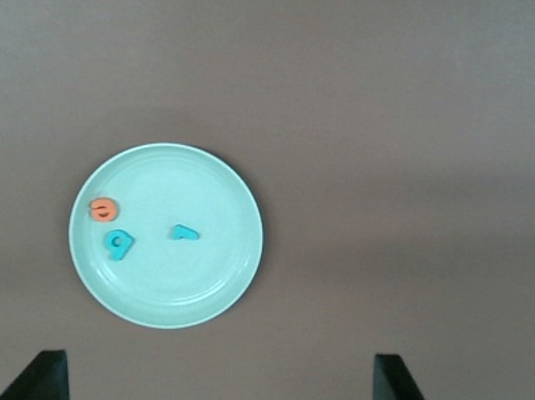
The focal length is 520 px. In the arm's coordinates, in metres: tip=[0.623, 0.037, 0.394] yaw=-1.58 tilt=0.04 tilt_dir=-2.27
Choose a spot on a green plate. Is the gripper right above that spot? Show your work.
Green plate: at (229, 269)
Going straight down, the gripper lands at: (235, 183)
Offset right in the picture: about -0.008 m
Offset up in the picture: about -0.095 m
Picture right, in the arm's axes = (cos(yaw), sin(yaw)) = (cos(-1.58), sin(-1.58)) = (-0.009, -1.000)
Picture up, in the arm's axes = (-sin(yaw), cos(yaw)) = (1.000, -0.009)
Move = offset right * picture right + offset up * picture up = -0.008 * (-0.009, -1.000) + (-0.095) * (1.000, -0.009) = (-0.095, 0.009) m
Target = tip + move = (0.623, 0.037) + (-0.095, 0.009) = (0.528, 0.046) m
Length of the move = sqrt((-0.095)^2 + 0.009^2) = 0.095 m
Lined up (within 0.02 m)? 0.095 >= 0.02, so no
